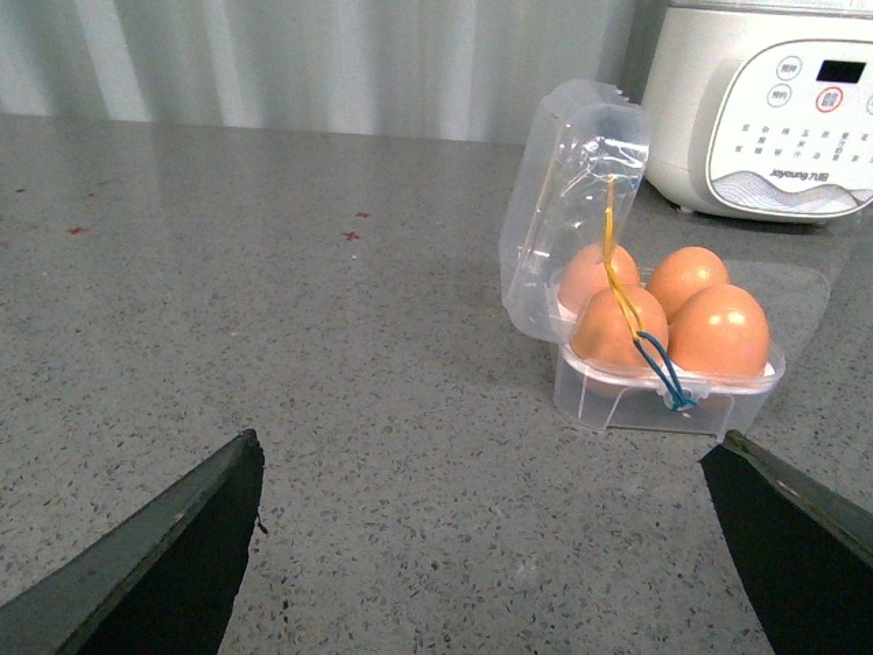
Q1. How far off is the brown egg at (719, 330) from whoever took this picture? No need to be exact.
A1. 228 mm.

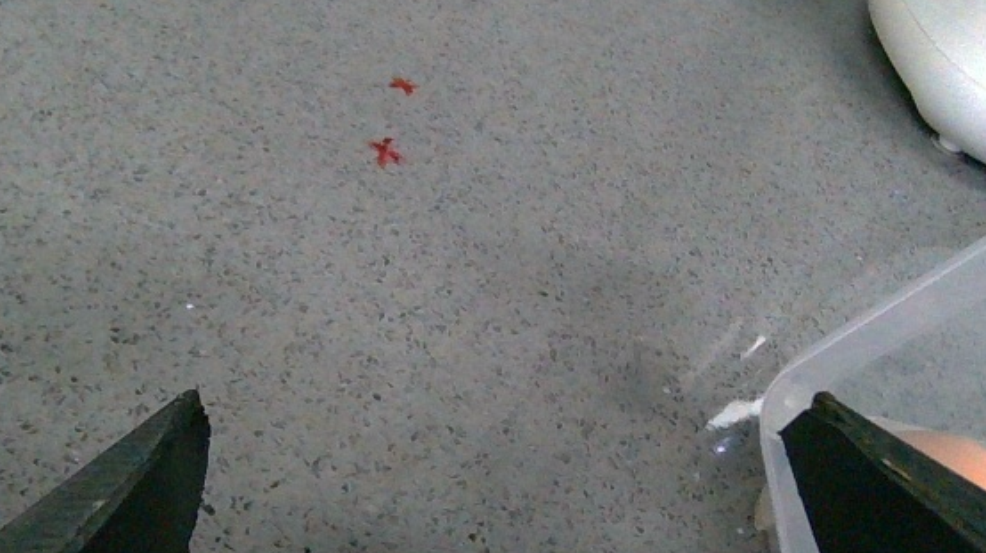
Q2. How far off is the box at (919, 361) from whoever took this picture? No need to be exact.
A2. 278 mm.

